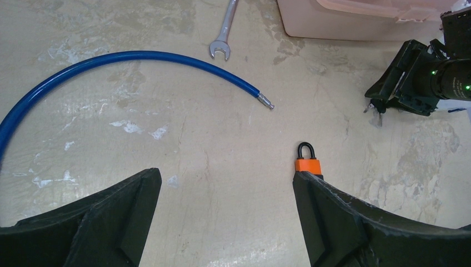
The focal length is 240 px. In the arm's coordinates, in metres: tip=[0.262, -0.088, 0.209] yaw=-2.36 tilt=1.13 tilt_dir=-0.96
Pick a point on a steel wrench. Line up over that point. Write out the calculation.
Steel wrench: pixel (220, 45)
Going straight down, the gripper lands at: (182, 188)
Offset right in the picture ≈ 0.044 m
Offset up in the picture ≈ 0.226 m
Picture right, in the arm's axes = (cos(yaw), sin(yaw)) = (cos(-2.36), sin(-2.36)) = (-0.710, -0.704)
Picture up, in the arm's axes = (-sin(yaw), cos(yaw)) = (0.704, -0.710)
Move = offset right × picture right + offset up × picture up = 0.044 × (-0.710, -0.704) + 0.226 × (0.704, -0.710) = (0.128, -0.191) m
New position = tip + move = (0.262, -0.088) + (0.128, -0.191) = (0.390, -0.279) m
Length of the move = √(0.128² + (-0.191)²) = 0.230 m
Lined up before the move (within 0.02 m)? 0.230 ≥ 0.02, so no
